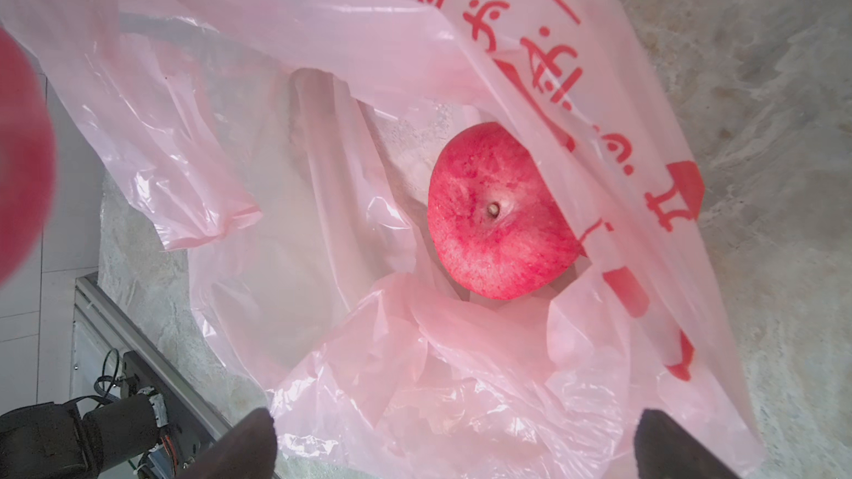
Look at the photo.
Determine whether the gripper is lined up with the pink bag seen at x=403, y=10 to a tolerance of 4 cm.
no
what depth is the pink bag at
Roughly is fine. Answer in a sentence.
By my estimate, the pink bag is 11 cm from the camera.
